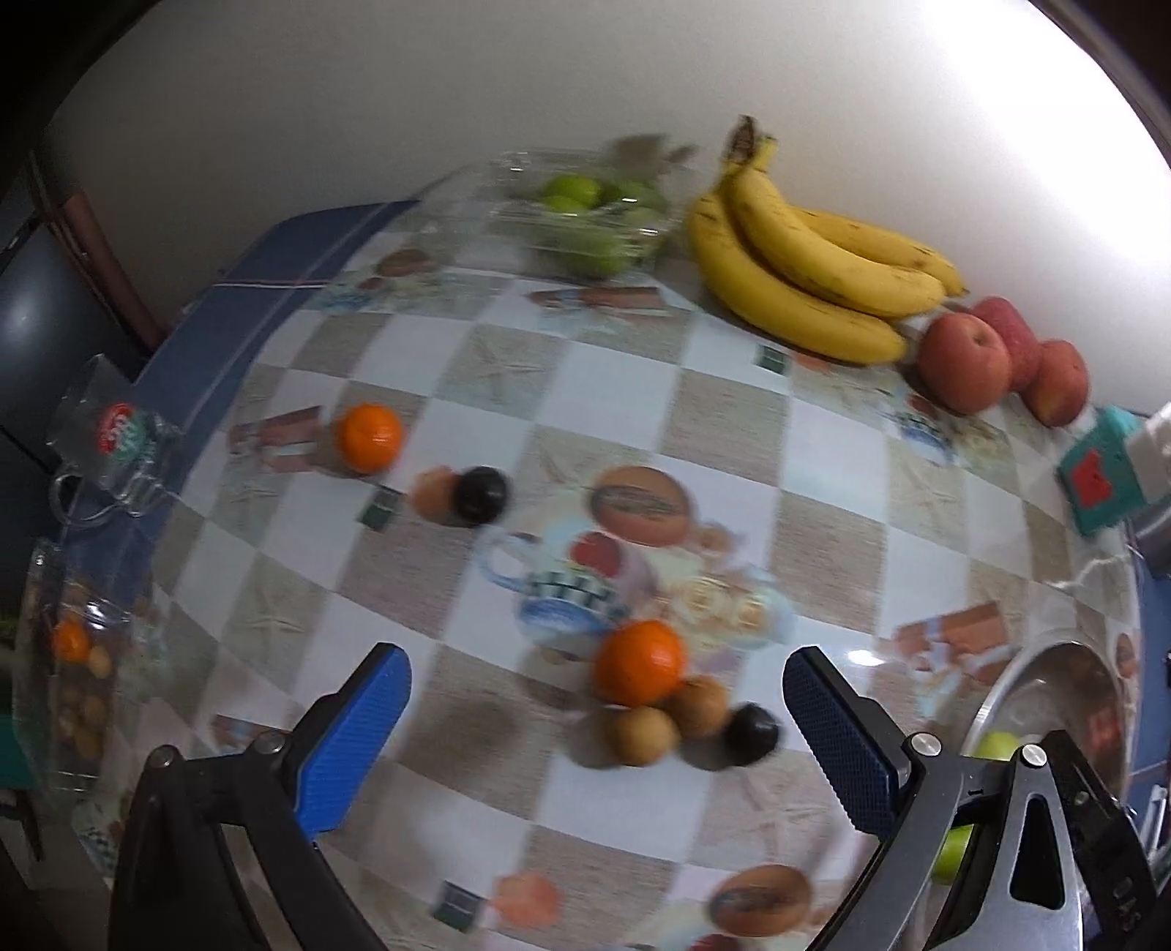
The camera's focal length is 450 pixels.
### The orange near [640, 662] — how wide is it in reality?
3.4cm

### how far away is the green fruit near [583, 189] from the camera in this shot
29.5cm

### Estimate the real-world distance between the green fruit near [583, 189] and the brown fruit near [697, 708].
36.8cm

